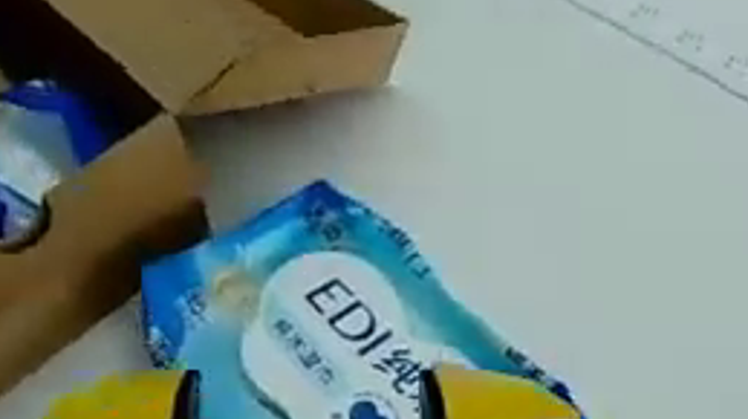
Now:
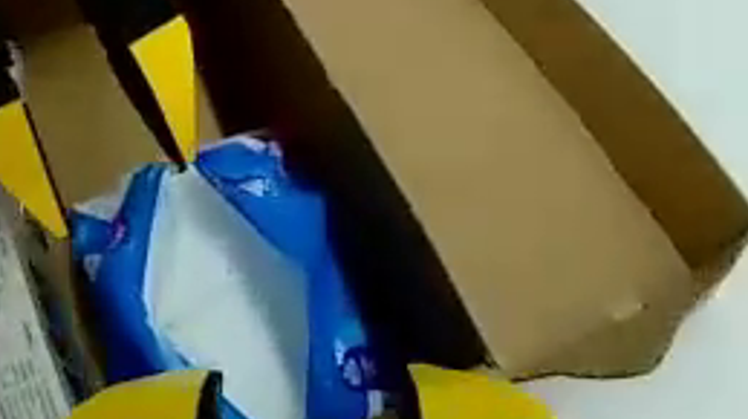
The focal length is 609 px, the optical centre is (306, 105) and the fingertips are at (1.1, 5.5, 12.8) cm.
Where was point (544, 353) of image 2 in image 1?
[194, 93]
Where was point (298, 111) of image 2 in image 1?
[61, 55]
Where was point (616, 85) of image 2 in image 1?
out of view
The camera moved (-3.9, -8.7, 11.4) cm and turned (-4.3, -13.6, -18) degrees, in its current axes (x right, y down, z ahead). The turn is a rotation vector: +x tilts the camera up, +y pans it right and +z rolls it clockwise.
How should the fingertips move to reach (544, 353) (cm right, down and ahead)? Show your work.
Same point in image 1: (194, 93)
Lens distortion: too large to triangulate
Depth by eye: about 14.2 cm
Right of the camera: about 6.3 cm
Down from the camera: about 6.6 cm
Offset = (right, down, depth) - fingertips = (6.3, 6.6, 14.2) - (1.1, 5.5, 12.8) = (5.2, 1.1, 1.4) cm
Would closing now pinch that exact spot? no
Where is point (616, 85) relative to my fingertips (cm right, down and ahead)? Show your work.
Same point in image 1: out of view, so can't triangulate
Depth by eye: about 26.4 cm
Right of the camera: about 14.8 cm
Down from the camera: about -0.9 cm
Offset = (right, down, depth) - fingertips = (14.8, -0.9, 26.4) - (1.1, 5.5, 12.8) = (13.7, -6.4, 13.6) cm
Would closing now pinch that exact spot? no
